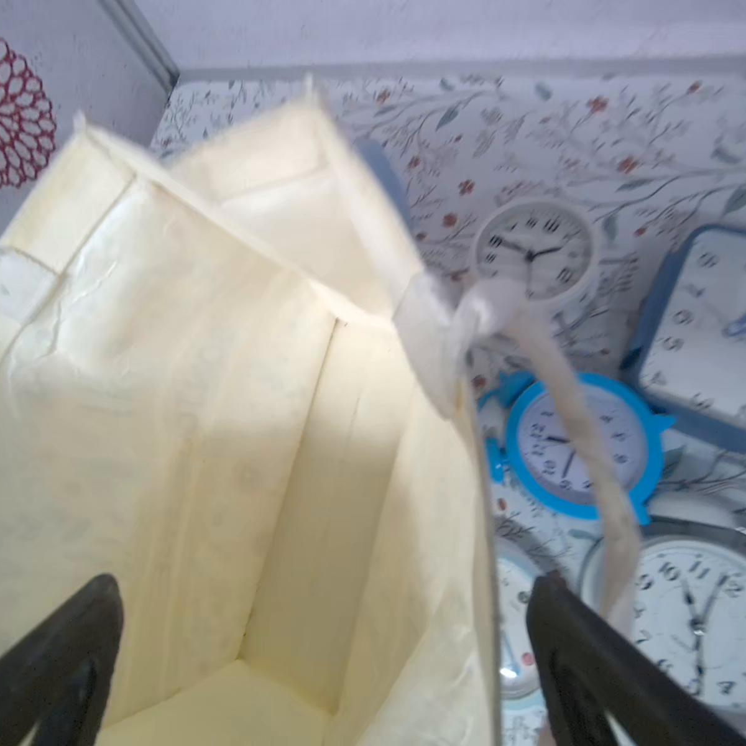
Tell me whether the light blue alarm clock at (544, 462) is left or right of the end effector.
right

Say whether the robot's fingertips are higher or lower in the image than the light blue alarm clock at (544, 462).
lower

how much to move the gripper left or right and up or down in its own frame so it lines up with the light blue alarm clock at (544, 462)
right: 17.3cm, down: 12.5cm

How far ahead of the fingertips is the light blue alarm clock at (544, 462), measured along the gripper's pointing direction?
20.5cm

